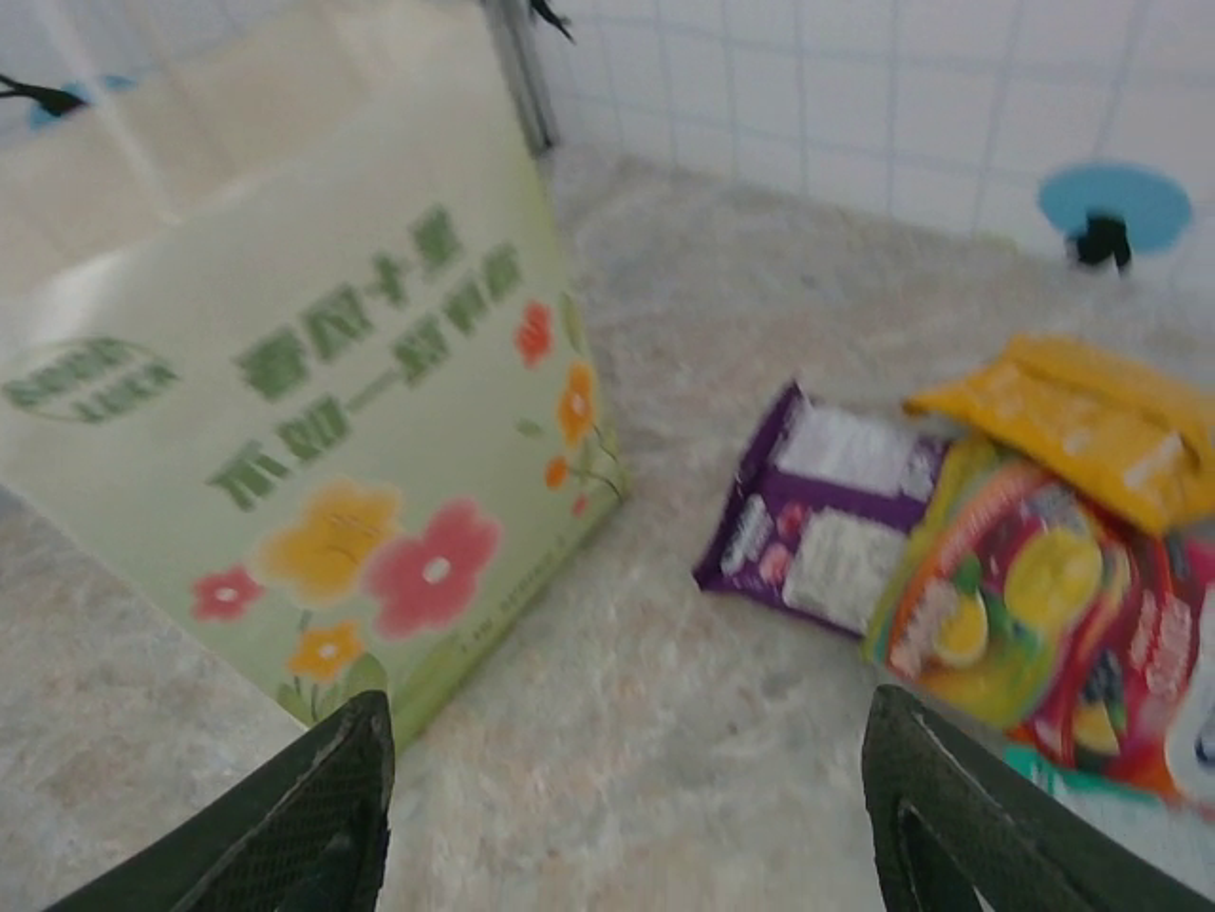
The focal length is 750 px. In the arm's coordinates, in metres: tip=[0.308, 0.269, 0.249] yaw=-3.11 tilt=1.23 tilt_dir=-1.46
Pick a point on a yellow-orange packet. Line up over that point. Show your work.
Yellow-orange packet: pixel (1071, 426)
Spot straight below the gripper: below the image
Gap right in the image ≈ 0.166 m
Gap up in the image ≈ 0.203 m
Image right, in the arm's axes = (cos(yaw), sin(yaw)) = (cos(-3.11), sin(-3.11)) = (-1.000, -0.032)
Image up, in the arm's axes = (-sin(yaw), cos(yaw)) = (0.032, -1.000)
Move = gap right × image right + gap up × image up = 0.166 × (-1.000, -0.032) + 0.203 × (0.032, -1.000) = (-0.160, -0.208) m
Target = tip + move = (0.308, 0.269) + (-0.160, -0.208) = (0.148, 0.061) m
Length of the move = √((-0.160)² + (-0.208)²) = 0.262 m
Lined up already (within 0.02 m)? 0.262 ≥ 0.02, so no
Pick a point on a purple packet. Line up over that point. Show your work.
Purple packet: pixel (821, 513)
Spot straight below the gripper: below the image
Gap right in the image ≈ 0.051 m
Gap up in the image ≈ 0.190 m
Image right, in the arm's axes = (cos(yaw), sin(yaw)) = (cos(-3.11), sin(-3.11)) = (-1.000, -0.032)
Image up, in the arm's axes = (-sin(yaw), cos(yaw)) = (0.032, -1.000)
Move = gap right × image right + gap up × image up = 0.051 × (-1.000, -0.032) + 0.190 × (0.032, -1.000) = (-0.045, -0.192) m
Target = tip + move = (0.308, 0.269) + (-0.045, -0.192) = (0.263, 0.077) m
Length of the move = √((-0.045)² + (-0.192)²) = 0.197 m
Lined up already (within 0.02 m)? 0.197 ≥ 0.02, so no
